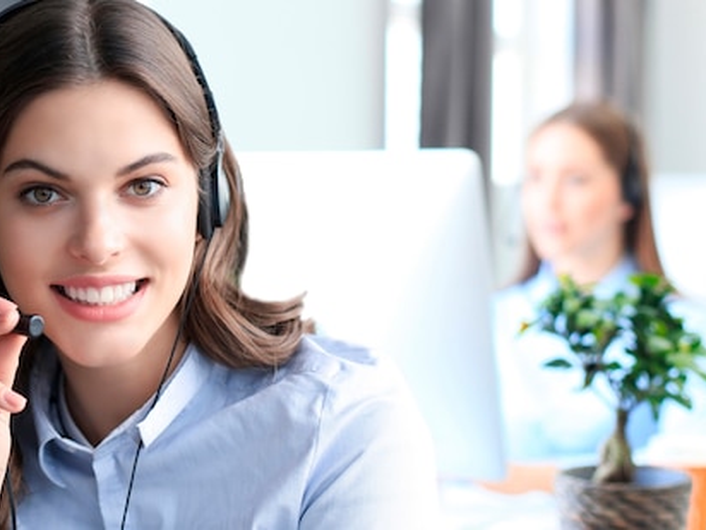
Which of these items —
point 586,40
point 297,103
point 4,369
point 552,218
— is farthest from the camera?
point 586,40

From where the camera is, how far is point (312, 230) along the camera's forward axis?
4.50ft

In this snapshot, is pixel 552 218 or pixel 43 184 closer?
pixel 43 184

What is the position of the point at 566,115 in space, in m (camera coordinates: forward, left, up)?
(2.72, -0.43, 0.30)

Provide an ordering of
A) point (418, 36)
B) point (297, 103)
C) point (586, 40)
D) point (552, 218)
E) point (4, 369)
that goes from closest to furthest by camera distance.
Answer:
1. point (4, 369)
2. point (297, 103)
3. point (552, 218)
4. point (418, 36)
5. point (586, 40)

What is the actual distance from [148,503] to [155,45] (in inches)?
15.9

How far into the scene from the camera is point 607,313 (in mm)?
1434

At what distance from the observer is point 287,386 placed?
47.1 inches

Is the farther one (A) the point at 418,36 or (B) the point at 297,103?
(A) the point at 418,36

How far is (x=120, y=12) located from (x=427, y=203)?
0.41 m

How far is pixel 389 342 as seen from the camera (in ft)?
4.63

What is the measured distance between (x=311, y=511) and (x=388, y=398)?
0.12 metres

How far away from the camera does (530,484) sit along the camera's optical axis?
1.82 m

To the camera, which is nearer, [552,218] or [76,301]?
[76,301]

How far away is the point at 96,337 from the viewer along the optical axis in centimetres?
113

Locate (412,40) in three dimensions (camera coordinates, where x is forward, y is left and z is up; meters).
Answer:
(4.07, -0.18, 0.68)

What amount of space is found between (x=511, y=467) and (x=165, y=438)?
76cm

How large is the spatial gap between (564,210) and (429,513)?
1.61 m

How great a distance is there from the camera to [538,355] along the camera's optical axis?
2461 mm

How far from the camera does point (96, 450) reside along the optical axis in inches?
46.7

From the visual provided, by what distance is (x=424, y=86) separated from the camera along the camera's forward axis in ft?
13.1

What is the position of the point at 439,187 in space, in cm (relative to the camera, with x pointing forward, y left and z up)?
(143, -9, 8)

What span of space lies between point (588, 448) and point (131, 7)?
143 cm
